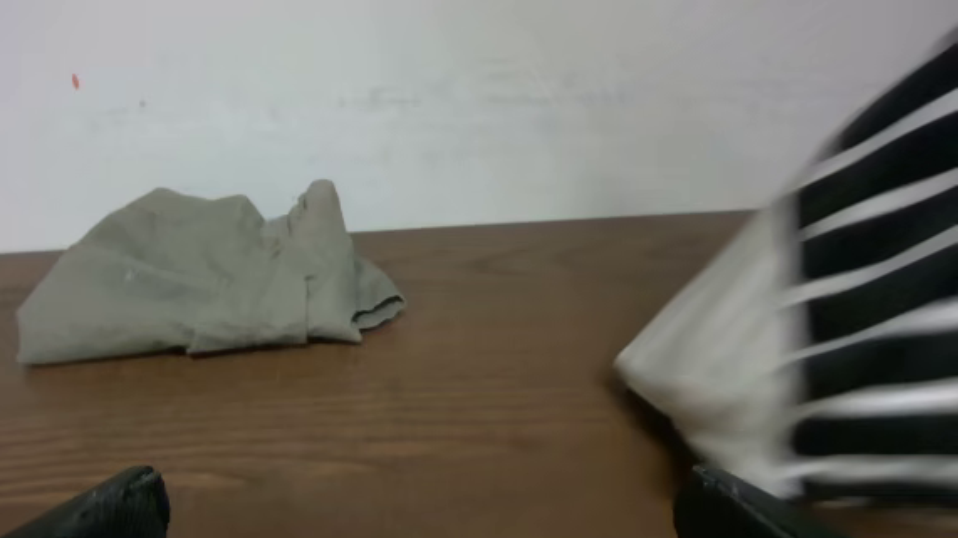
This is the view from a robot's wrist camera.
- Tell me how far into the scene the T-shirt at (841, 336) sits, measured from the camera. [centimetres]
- 23.4 centimetres.
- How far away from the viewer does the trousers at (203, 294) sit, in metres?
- 0.420 metres.
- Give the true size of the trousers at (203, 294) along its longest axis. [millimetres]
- 243 millimetres.
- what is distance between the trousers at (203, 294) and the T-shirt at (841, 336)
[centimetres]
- 39.9 centimetres.
